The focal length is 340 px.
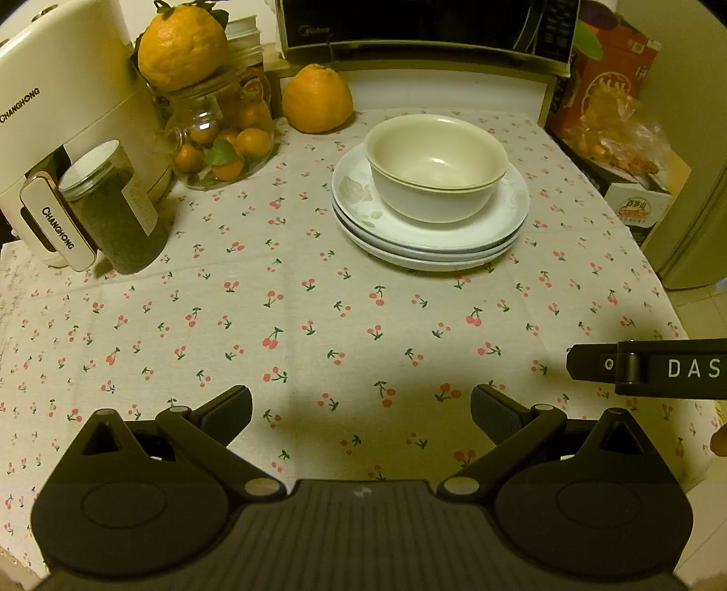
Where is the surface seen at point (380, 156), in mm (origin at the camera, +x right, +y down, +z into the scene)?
(16, -120, 247)

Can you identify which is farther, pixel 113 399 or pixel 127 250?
pixel 127 250

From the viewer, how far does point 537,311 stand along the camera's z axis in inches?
9.30

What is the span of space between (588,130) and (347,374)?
68.8 cm

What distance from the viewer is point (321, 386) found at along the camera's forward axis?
0.210 meters

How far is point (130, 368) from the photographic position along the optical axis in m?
0.217

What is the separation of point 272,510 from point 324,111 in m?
0.413

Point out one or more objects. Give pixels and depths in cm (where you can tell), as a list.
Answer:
- fruit jar [218, 141]: 30.0 cm
- stacked plates [430, 237]
- lidded canister [114, 209]: 22.0 cm
- nested bowls [435, 168]: 26.8 cm

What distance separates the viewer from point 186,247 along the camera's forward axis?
28.4cm

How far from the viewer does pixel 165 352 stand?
22.4 cm

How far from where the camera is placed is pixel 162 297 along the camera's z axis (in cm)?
25.4

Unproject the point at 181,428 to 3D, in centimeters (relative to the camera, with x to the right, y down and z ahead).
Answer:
(-4.7, 3.1, 7.6)

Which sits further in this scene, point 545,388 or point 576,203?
point 576,203

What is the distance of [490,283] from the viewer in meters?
0.253

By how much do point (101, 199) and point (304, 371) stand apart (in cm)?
21.8

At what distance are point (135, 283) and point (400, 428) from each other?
26.2cm

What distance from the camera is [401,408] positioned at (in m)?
0.200

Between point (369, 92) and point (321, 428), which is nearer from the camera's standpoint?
point (321, 428)
